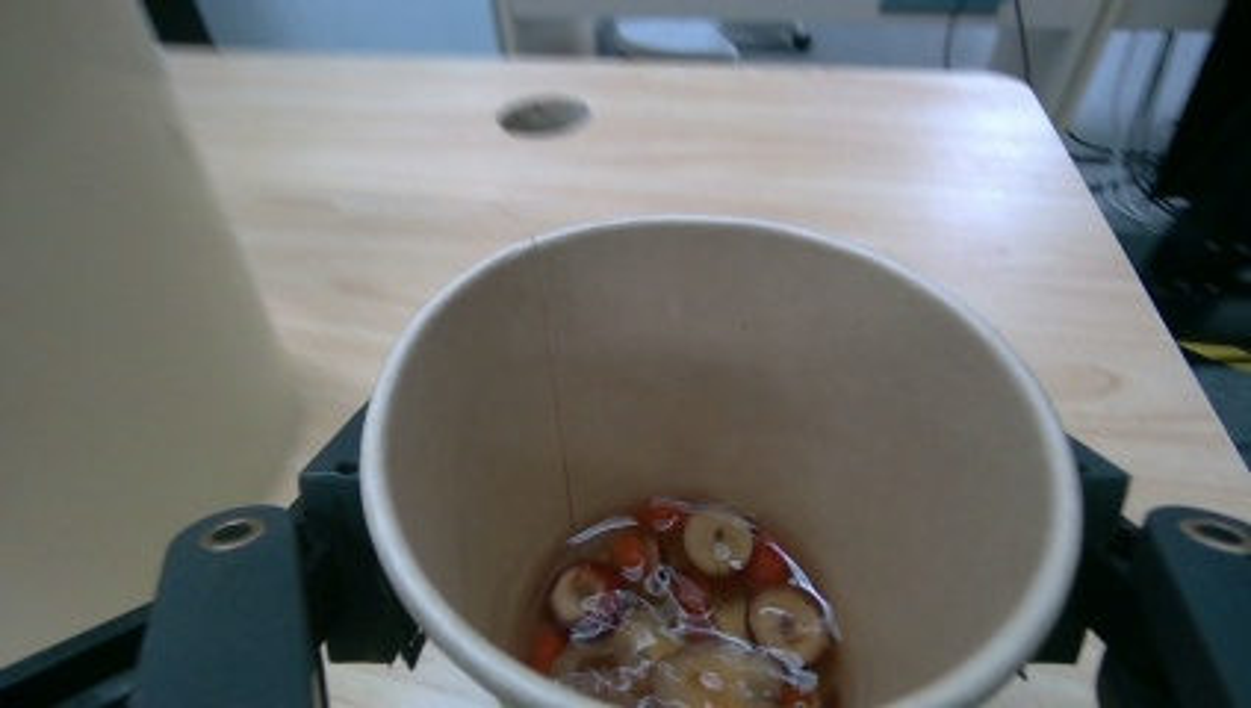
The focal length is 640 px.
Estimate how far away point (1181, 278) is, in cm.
106.9
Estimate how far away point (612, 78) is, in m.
0.380
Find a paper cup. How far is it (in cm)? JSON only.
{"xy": [721, 443], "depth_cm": 12.8}
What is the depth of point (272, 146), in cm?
33.7
